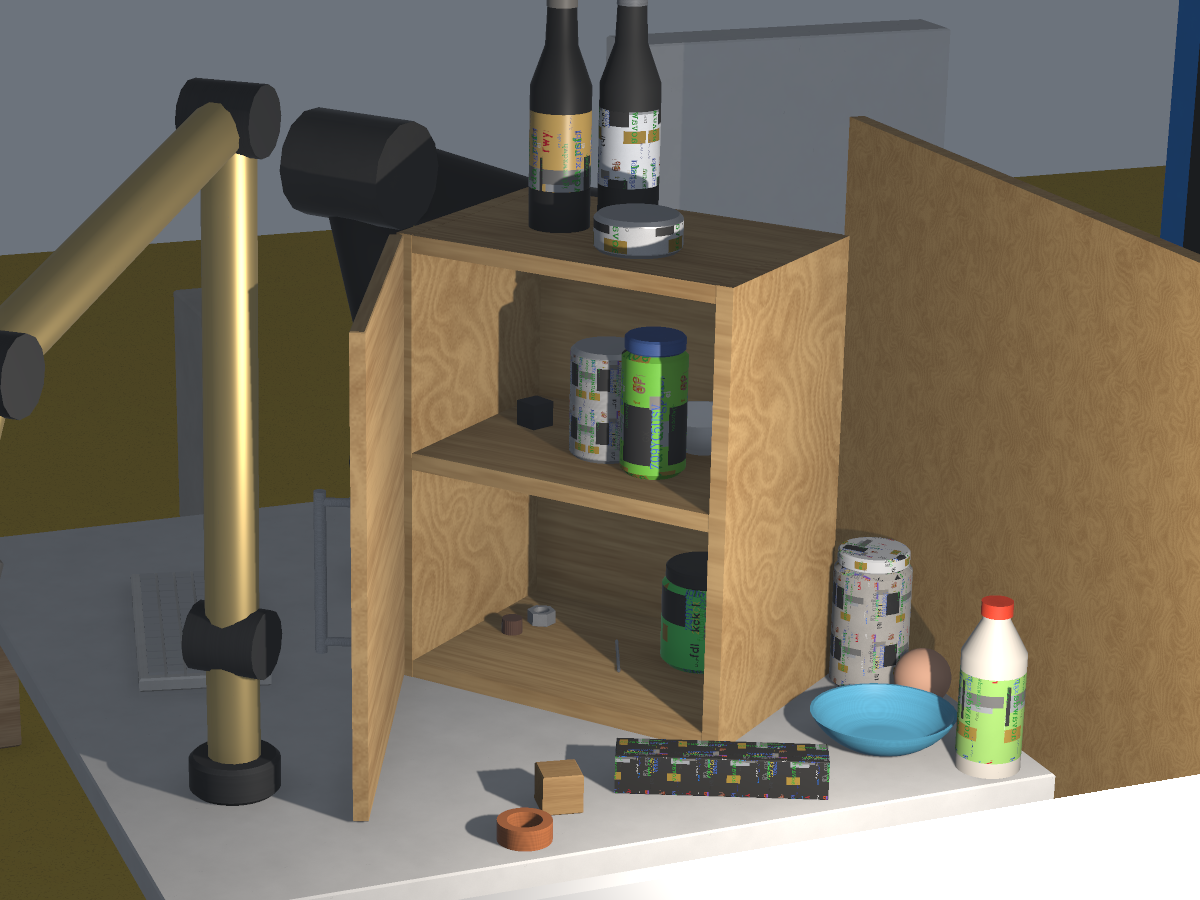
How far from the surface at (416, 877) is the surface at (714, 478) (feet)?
Around 1.5 feet
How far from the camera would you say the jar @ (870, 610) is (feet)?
Around 9.4 feet
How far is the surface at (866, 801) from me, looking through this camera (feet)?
Around 8.7 feet
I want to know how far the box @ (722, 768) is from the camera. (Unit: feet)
Around 8.7 feet
